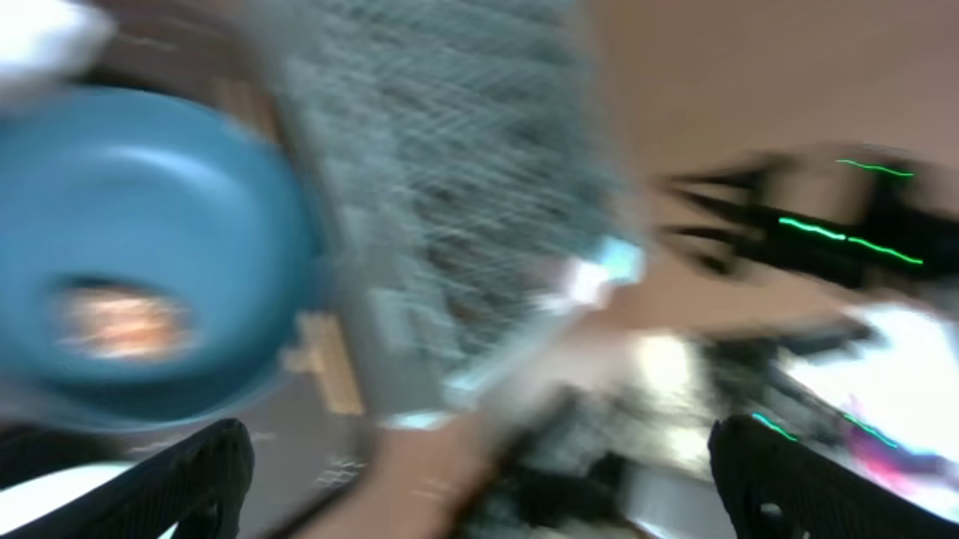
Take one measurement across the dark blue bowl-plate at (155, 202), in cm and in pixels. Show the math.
Physical span ~ 19.9 cm
Edge pixels: (158, 96), (158, 424)
Apparent span = 424 - 96 = 328 px
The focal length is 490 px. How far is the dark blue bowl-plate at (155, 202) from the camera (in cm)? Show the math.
Depth = focal length * physical span / apparent span = 490 * 19.9 / 328 = 29.7 cm
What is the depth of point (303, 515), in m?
0.373
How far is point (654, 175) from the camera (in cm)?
90.4
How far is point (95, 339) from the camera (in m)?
0.284
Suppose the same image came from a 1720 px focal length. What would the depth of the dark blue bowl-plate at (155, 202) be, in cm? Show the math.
Depth = focal length * physical span / apparent span = 1720 * 19.9 / 328 = 104.4 cm
